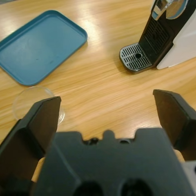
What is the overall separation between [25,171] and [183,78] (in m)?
0.426

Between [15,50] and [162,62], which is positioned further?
[15,50]

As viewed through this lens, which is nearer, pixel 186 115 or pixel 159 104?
pixel 186 115

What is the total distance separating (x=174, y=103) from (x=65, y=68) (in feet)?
1.024

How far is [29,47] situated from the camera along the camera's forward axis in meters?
0.361

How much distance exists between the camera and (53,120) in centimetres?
10.6

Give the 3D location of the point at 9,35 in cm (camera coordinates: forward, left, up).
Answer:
(35.8, 24.5, 17.3)

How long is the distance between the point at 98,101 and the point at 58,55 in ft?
0.576

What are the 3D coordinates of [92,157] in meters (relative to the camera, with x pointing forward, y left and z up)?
(0.046, 0.002, -0.023)

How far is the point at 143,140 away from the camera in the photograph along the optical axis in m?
0.050

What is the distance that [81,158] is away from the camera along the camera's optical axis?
47mm

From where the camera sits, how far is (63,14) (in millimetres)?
399

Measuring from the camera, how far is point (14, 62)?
0.342 metres

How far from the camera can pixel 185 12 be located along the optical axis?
0.680 feet

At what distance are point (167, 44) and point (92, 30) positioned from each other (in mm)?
234

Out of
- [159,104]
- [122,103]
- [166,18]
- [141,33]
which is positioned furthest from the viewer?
[141,33]

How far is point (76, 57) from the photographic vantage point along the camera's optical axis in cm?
36.2
